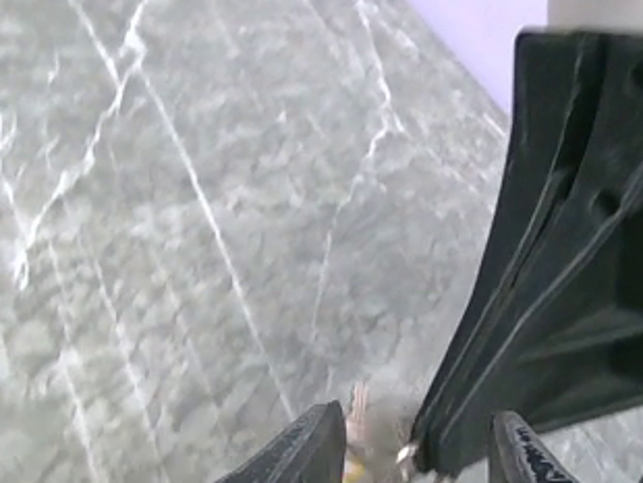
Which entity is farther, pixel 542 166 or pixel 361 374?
pixel 361 374

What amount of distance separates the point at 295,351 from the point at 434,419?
249 mm

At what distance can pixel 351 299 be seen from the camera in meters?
0.50

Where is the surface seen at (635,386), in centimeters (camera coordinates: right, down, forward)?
(9.2, 4.2, 22.5)

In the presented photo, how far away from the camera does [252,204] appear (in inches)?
19.74

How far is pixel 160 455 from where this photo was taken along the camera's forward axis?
361 mm

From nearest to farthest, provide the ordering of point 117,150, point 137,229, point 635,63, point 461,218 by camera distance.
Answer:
point 635,63 < point 137,229 < point 117,150 < point 461,218

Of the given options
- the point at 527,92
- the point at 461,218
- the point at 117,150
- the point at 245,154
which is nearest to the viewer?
the point at 527,92

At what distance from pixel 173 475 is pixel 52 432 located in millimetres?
52

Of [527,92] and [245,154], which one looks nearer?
[527,92]

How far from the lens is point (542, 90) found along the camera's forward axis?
222 mm

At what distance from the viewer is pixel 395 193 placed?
0.59 m

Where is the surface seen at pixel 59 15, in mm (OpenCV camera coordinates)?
(-151, -131, 518)

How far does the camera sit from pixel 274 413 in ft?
1.34

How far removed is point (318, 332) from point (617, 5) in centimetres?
27.7

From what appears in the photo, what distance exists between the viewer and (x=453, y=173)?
0.66 metres

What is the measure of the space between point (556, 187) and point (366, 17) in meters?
0.57

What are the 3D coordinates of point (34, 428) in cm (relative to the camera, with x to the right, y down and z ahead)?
(-11.5, 7.6, 34.0)

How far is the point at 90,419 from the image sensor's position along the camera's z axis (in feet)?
1.16

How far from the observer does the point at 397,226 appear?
572 millimetres

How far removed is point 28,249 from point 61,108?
0.341ft

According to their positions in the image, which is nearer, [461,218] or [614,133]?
[614,133]

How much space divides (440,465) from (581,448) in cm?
37.0
